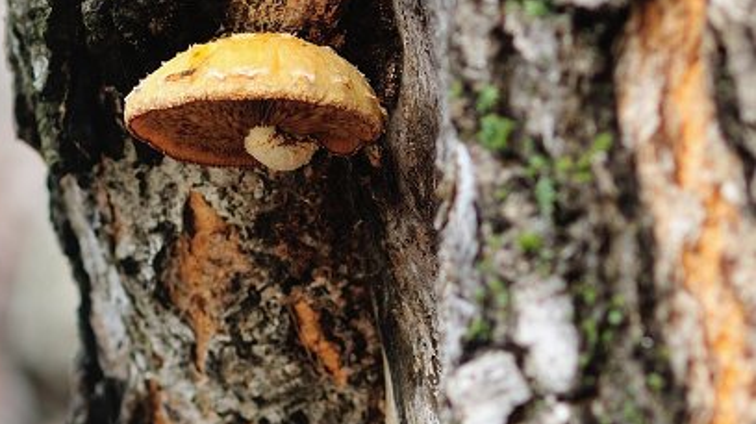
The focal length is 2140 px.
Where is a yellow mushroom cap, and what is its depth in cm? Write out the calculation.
Location: (252, 99)
Edge pixels: (125, 106), (375, 95)
Apparent span = √((375 - 125)² + (106 - 95)²) = 250 px
Actual span ≈ 6.8 cm
Depth = focal length · actual span / apparent span = 2140 · 6.8 / 250 = 58.2 cm
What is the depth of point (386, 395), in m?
0.658
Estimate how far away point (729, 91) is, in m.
0.498
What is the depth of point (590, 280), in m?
0.516
